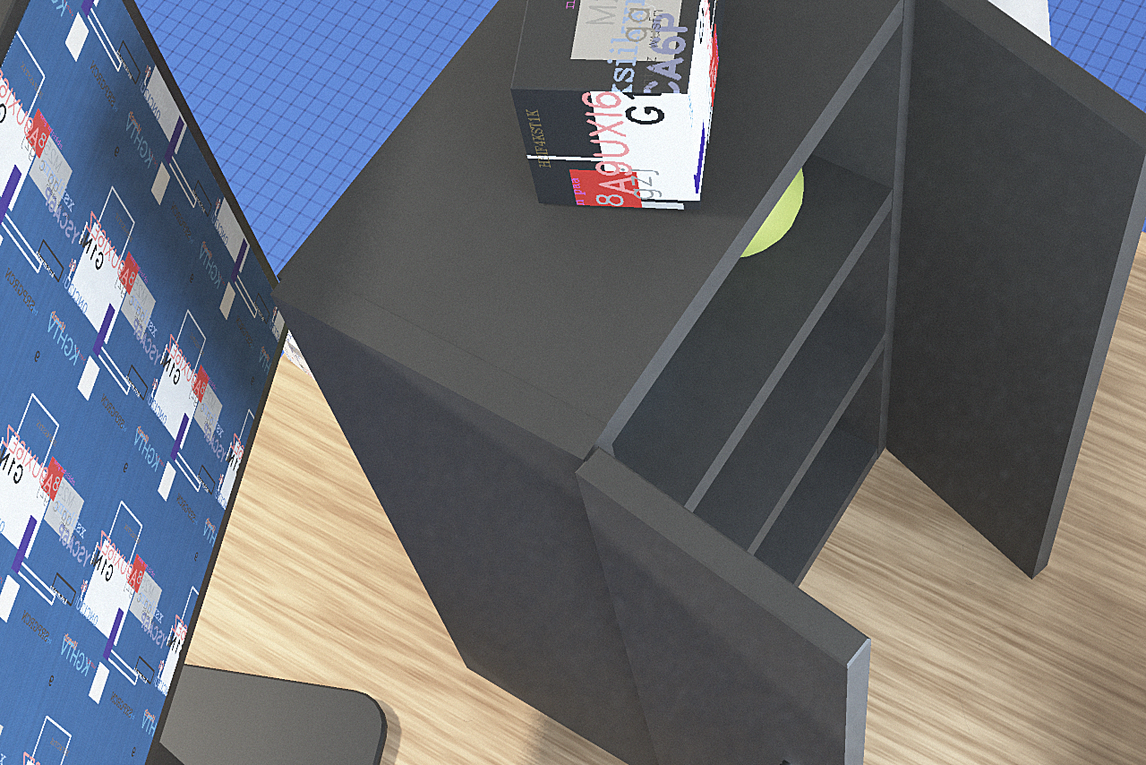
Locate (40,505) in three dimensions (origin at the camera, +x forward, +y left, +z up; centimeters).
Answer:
(79.5, 24.4, -5.6)

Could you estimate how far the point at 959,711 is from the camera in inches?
41.69

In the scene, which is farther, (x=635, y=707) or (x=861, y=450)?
(x=861, y=450)

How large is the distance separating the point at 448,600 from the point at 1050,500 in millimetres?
348

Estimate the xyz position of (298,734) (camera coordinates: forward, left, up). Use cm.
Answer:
(109.5, 17.3, -22.2)

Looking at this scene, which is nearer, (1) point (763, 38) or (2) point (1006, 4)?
(1) point (763, 38)

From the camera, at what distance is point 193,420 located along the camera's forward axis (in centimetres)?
95.0

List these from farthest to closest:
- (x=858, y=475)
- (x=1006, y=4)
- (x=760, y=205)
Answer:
(x=858, y=475)
(x=1006, y=4)
(x=760, y=205)

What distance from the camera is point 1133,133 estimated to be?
0.704 meters

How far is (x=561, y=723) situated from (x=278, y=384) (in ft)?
1.078

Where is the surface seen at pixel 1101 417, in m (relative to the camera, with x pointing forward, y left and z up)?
(1.141, -0.347, -0.023)

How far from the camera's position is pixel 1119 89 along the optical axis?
83.63 inches

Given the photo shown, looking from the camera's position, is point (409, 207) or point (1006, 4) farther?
point (1006, 4)

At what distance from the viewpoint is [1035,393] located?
92.0 cm

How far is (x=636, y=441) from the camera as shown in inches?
32.63

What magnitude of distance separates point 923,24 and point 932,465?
396 mm

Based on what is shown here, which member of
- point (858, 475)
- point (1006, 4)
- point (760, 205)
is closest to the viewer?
point (760, 205)

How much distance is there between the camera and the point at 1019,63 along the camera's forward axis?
733mm

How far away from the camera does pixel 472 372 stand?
2.257ft

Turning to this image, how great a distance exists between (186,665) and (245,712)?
0.180 feet

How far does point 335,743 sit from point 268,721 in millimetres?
48

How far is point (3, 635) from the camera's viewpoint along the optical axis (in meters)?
0.775

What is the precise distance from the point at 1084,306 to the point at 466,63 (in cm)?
31.2
